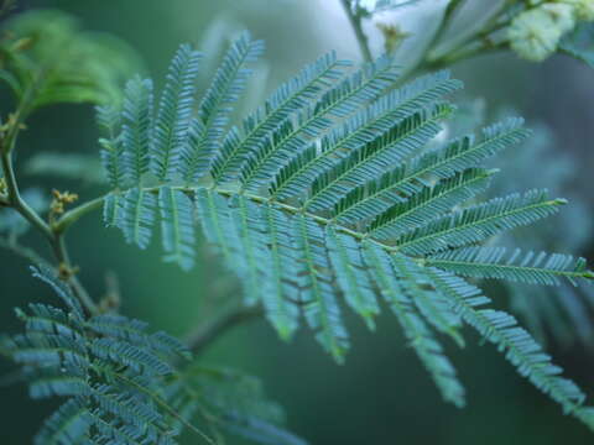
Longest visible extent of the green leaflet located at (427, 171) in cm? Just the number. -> 3.8
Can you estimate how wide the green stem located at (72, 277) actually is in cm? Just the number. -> 0.2
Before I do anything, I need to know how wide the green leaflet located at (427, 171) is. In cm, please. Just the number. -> 0.5
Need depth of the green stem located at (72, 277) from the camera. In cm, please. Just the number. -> 17.0
